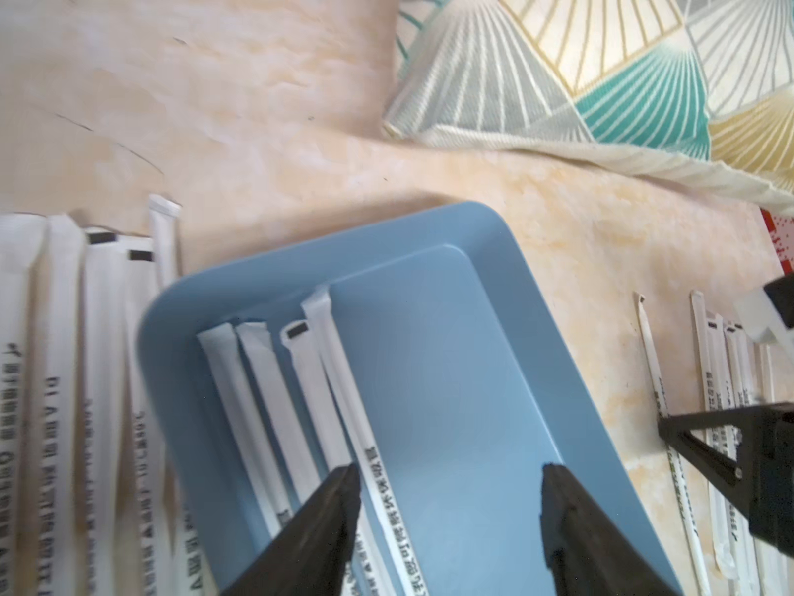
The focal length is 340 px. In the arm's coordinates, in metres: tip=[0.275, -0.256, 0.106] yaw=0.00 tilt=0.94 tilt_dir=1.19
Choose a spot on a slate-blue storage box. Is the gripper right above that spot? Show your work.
Slate-blue storage box: at (457, 386)
Spot straight below the gripper: (370, 464)
Gap right in the image ≈ 0.051 m
Gap up in the image ≈ 0.039 m
Image right, in the arm's axes = (cos(yaw), sin(yaw)) = (cos(0.00), sin(0.00)) = (1.000, 0.000)
Image up, in the arm's axes = (-sin(yaw), cos(yaw)) = (0.000, 1.000)
Move = gap right × image right + gap up × image up = 0.051 × (1.000, 0.000) + 0.039 × (0.000, 1.000) = (0.051, 0.039) m
Goal = tip + move = (0.275, -0.256) + (0.051, 0.039) = (0.326, -0.217) m
Length of the move = √(0.051² + 0.039²) = 0.064 m
Lined up (within 0.02 m)? 0.064 ≥ 0.02, so no
